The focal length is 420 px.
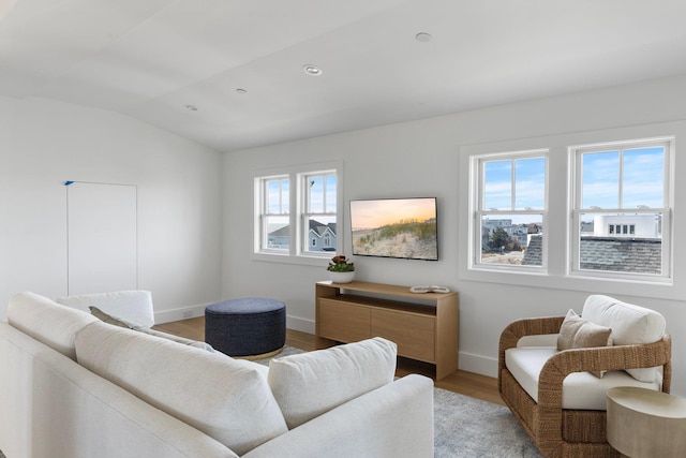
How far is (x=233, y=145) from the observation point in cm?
586

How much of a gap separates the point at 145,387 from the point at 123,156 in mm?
4626

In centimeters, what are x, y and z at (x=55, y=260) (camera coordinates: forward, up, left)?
(470, -35, 325)

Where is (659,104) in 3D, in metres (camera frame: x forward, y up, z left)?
(2.96, 0.88, -2.25)

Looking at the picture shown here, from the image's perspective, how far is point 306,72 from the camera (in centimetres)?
359

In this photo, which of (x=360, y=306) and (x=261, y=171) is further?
(x=261, y=171)

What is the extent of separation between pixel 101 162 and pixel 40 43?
88.2 inches

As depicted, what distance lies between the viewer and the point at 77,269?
16.0 ft

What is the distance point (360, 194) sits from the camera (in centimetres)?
466

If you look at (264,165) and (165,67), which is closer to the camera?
(165,67)

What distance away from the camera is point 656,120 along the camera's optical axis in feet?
9.75

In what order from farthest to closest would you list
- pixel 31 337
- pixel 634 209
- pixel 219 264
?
1. pixel 219 264
2. pixel 634 209
3. pixel 31 337

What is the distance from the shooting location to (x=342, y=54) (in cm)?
324

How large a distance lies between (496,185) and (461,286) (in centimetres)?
100

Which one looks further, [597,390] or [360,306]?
[360,306]

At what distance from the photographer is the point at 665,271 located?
3.05m

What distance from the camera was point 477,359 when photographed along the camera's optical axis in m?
3.80

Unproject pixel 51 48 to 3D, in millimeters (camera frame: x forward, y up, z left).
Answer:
(3086, 1334, 2156)

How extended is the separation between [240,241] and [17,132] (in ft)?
9.30

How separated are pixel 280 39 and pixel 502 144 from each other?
2.05m

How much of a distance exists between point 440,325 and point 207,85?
3187 mm

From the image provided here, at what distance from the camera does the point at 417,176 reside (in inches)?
166

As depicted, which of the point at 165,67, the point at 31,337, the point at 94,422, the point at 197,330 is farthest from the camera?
the point at 197,330
